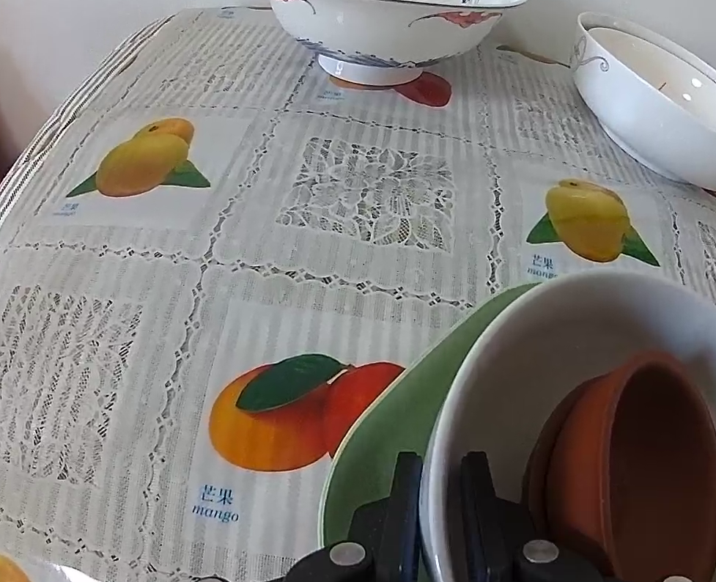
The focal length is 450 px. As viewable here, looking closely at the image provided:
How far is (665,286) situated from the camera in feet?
0.34

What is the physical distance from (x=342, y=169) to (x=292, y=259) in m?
0.06

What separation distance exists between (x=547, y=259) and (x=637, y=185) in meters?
0.12

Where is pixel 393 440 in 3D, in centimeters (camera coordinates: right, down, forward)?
(0.9, 3.8, 11.1)

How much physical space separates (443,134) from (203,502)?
0.746 ft

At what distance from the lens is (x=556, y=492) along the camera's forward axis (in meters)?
0.08

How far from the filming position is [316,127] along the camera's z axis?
0.811 feet

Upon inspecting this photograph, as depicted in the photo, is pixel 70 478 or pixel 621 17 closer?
pixel 70 478

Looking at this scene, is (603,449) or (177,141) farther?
(177,141)

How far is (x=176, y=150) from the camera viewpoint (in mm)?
231

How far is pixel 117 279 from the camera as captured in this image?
0.597 feet

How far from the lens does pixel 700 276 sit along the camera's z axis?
0.708 feet

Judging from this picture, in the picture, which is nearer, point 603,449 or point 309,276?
point 603,449

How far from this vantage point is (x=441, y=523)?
74 mm

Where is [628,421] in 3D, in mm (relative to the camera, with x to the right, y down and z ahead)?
(76, 36, 107)

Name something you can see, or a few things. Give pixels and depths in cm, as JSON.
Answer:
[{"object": "brown dish", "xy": [645, 466], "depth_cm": 10.4}, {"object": "green plate", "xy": [387, 429], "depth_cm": 11.2}, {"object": "plain bowl", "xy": [667, 114], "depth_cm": 20.9}, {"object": "crane bowl", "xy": [383, 15], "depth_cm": 20.4}, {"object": "white bowl", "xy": [593, 327], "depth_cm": 11.1}, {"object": "worktop", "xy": [101, 312], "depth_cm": 17.3}]

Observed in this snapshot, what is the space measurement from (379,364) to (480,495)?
0.09 metres

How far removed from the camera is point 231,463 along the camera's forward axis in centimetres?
14.5
